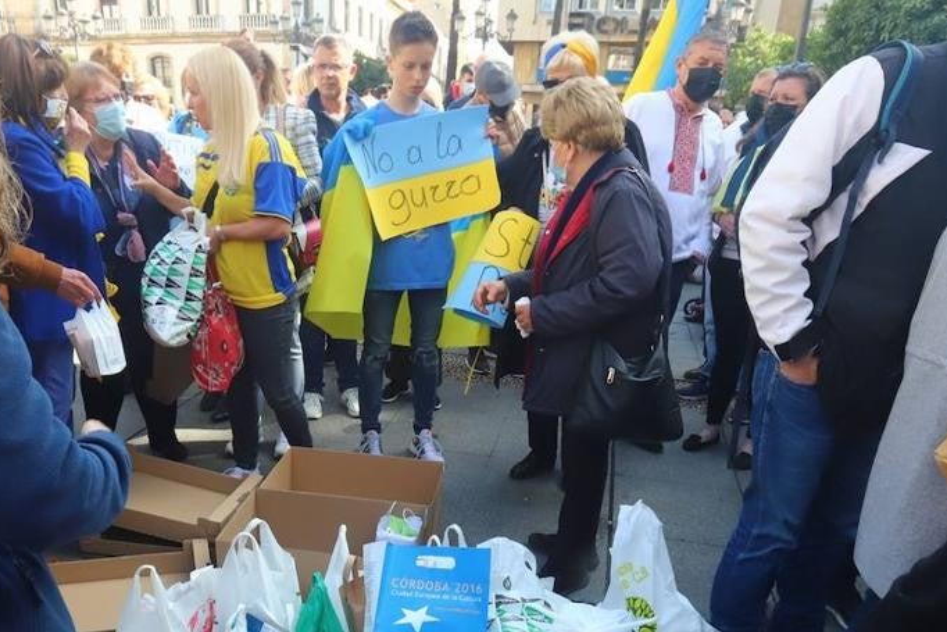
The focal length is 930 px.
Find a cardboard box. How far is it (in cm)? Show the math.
Position in the image: (346, 496)
Edges: (256, 502), (443, 488)
Apparent size = sqrt((443 - 256)**2 + (502 - 488)**2) = 188 px
True size ~ 47.4 cm
Depth = focal length * true size / apparent size = 930 * 47.4 / 188 = 234.5 cm
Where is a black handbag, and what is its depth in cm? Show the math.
Position in the image: (629, 393)
Edges: (606, 439), (669, 268)
Apparent size = sqrt((669 - 606)**2 + (439 - 268)**2) = 182 px
True size ~ 40.7 cm
Depth = focal length * true size / apparent size = 930 * 40.7 / 182 = 208.0 cm
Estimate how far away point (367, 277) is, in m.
2.809
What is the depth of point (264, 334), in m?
2.590
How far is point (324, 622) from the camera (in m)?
1.722
